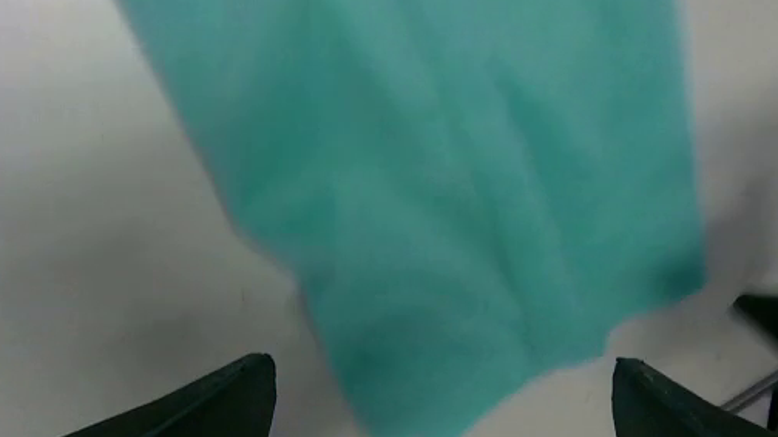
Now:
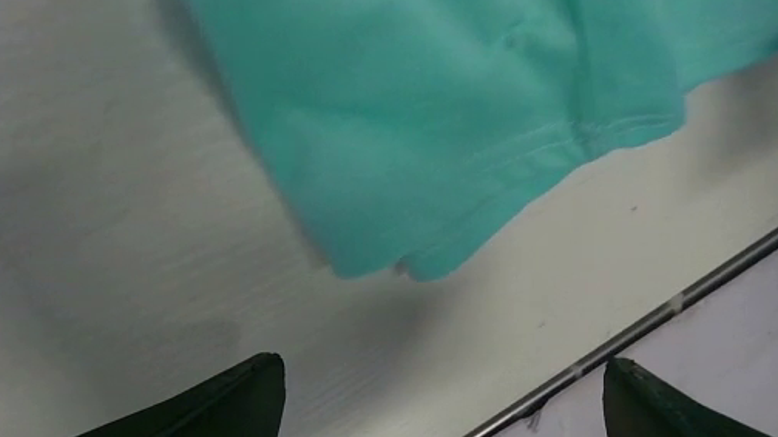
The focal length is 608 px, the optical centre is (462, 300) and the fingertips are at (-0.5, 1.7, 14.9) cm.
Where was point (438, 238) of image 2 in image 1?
[437, 429]
